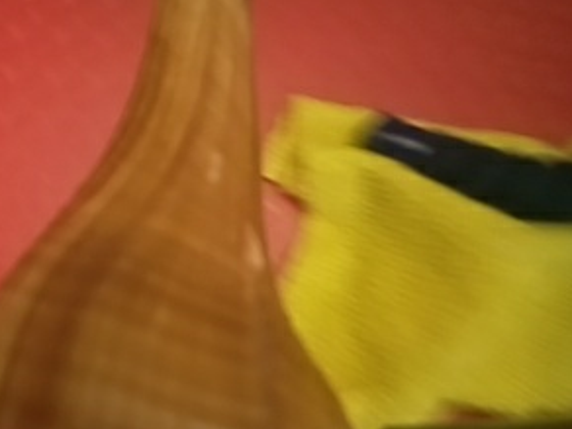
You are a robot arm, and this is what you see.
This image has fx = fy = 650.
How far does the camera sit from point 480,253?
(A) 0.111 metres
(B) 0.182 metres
B
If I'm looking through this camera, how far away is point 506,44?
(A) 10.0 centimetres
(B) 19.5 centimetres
B
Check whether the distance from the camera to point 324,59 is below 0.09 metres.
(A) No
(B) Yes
A
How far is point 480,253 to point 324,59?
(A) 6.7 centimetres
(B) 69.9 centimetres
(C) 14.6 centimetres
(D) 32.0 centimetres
A
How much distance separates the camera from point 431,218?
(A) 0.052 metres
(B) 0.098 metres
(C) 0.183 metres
C
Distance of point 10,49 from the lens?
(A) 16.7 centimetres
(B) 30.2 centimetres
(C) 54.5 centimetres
A
